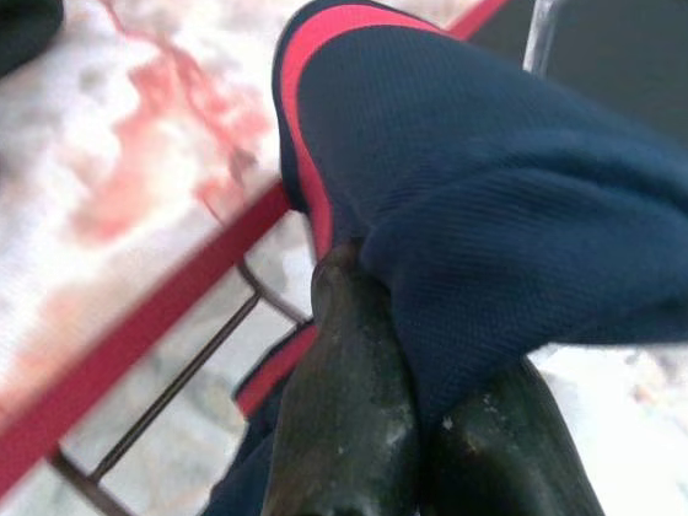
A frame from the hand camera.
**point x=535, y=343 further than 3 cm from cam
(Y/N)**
Y

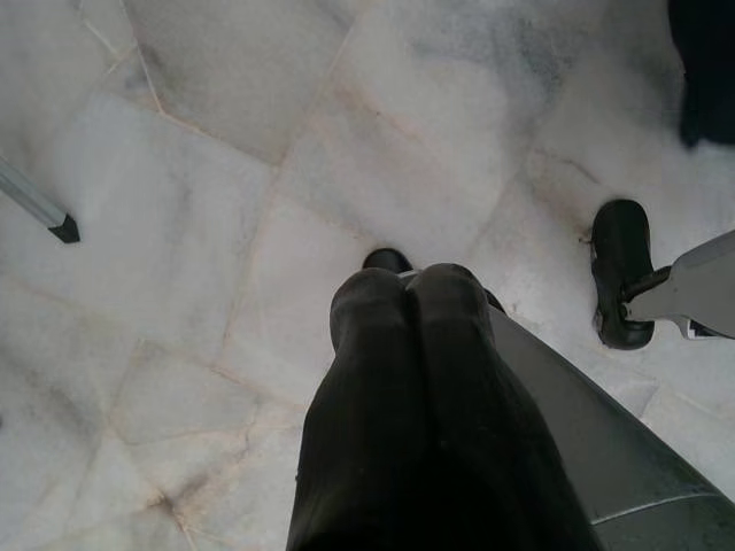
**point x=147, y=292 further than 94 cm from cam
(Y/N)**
N

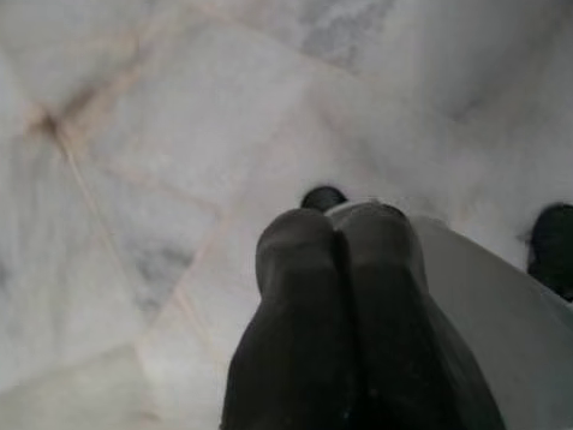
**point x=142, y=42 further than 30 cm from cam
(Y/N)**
Y

